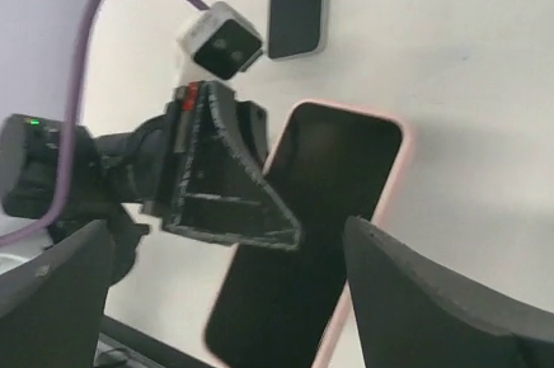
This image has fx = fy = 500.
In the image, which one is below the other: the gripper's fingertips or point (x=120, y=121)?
the gripper's fingertips
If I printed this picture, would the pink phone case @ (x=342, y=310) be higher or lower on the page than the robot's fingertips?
lower
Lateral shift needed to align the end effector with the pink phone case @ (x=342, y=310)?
right by 5.5 cm
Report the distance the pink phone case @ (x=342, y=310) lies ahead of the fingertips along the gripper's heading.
roughly 2.0 cm
